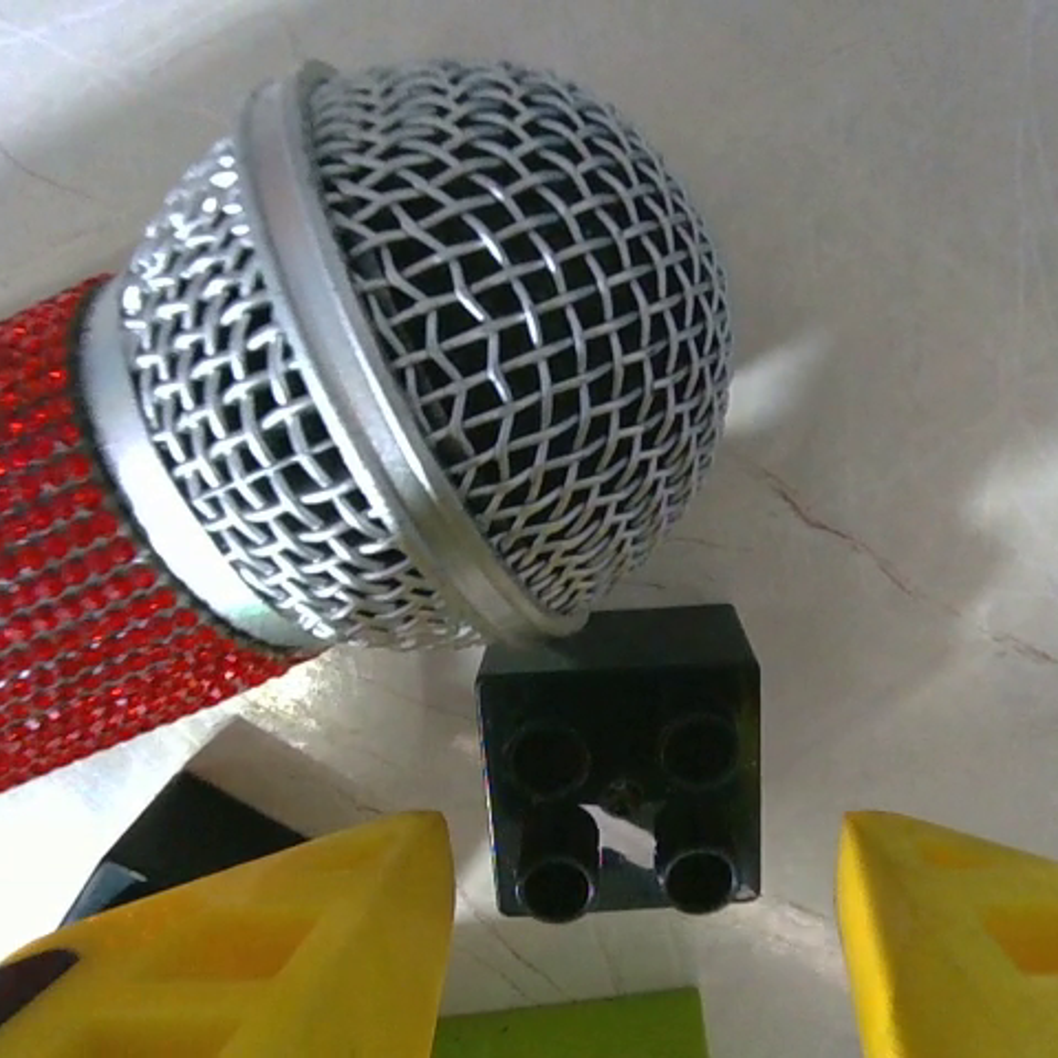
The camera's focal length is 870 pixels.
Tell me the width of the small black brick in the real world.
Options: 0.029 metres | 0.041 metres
0.029 metres
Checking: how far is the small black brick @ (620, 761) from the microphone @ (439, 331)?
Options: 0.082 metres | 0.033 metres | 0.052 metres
0.052 metres
